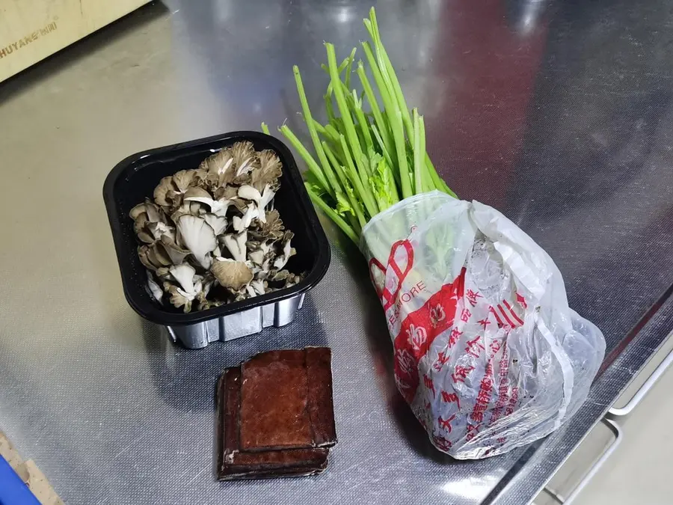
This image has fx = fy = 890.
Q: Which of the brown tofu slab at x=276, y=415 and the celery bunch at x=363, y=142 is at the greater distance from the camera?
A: the celery bunch
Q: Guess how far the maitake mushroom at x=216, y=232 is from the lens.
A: approximately 0.641 m
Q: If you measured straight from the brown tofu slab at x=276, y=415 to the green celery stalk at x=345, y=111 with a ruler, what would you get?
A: approximately 0.259 m
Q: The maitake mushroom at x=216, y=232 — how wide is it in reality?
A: approximately 0.118 m
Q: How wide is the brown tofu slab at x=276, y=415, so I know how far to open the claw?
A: approximately 0.092 m
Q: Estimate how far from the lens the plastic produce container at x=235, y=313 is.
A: approximately 0.632 m
